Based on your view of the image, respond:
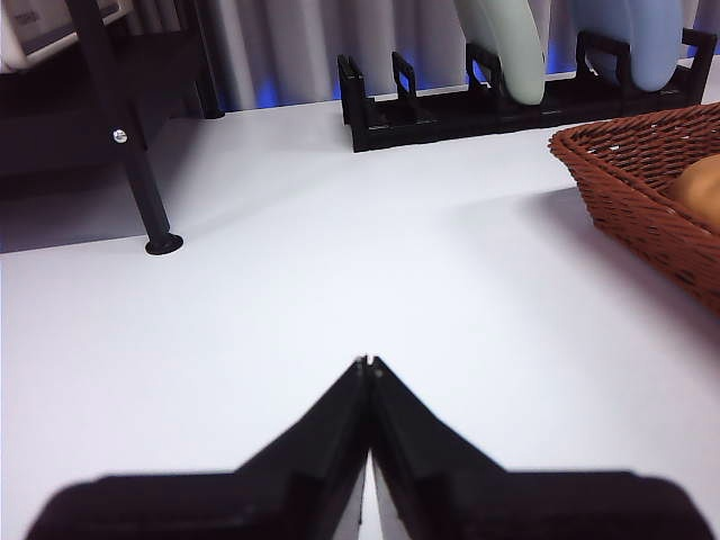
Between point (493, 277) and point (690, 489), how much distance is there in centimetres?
16.7

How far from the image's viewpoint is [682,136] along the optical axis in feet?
1.298

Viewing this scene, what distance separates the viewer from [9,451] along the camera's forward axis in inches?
9.90

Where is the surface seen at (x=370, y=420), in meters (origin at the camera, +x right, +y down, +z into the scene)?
(0.000, 0.032, 0.111)

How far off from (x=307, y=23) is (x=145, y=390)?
574 mm

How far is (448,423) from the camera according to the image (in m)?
0.247

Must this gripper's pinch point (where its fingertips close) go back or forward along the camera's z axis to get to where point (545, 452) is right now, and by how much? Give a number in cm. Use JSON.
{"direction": "forward", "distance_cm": 9.7}

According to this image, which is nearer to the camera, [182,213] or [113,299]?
[113,299]

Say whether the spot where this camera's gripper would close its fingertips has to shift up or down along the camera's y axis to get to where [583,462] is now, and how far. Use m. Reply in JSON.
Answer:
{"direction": "down", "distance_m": 0.057}

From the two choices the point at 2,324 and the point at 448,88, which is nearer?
the point at 2,324

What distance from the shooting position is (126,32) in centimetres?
67.6

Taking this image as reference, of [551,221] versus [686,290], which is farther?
[551,221]

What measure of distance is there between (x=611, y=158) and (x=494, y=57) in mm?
216

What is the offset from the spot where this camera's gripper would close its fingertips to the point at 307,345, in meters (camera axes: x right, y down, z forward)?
(-0.036, 0.017, 0.168)

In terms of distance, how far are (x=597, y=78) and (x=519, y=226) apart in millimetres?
359

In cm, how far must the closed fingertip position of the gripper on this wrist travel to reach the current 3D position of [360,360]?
0.7

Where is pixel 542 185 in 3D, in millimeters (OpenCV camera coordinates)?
(155, -77, 457)

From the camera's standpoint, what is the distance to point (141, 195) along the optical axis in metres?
0.378

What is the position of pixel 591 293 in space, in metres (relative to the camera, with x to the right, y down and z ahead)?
(0.140, 0.014, 0.323)

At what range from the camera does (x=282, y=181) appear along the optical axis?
20.01 inches

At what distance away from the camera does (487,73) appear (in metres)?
0.581

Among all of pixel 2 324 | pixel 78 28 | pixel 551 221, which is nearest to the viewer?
pixel 78 28

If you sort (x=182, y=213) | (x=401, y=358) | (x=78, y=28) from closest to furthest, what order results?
(x=401, y=358), (x=78, y=28), (x=182, y=213)

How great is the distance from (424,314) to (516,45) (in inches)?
13.09

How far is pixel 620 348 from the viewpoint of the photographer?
0.920ft

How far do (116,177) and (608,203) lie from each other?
1.564 ft

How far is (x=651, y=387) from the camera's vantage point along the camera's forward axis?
0.839ft
